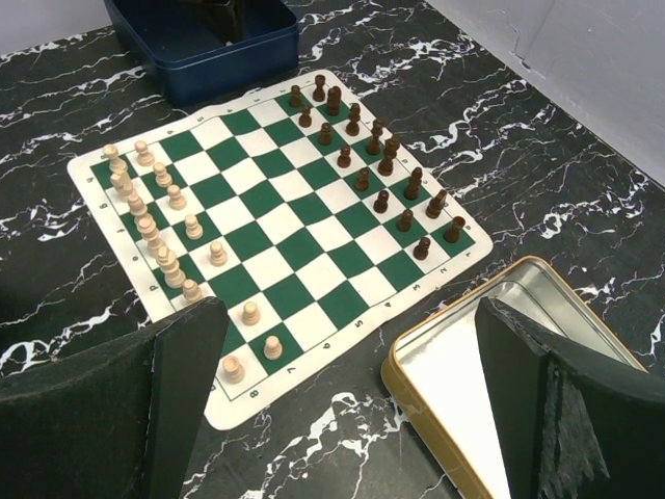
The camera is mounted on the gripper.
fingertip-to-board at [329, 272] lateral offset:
left: 3.1 cm
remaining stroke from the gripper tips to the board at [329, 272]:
19.2 cm
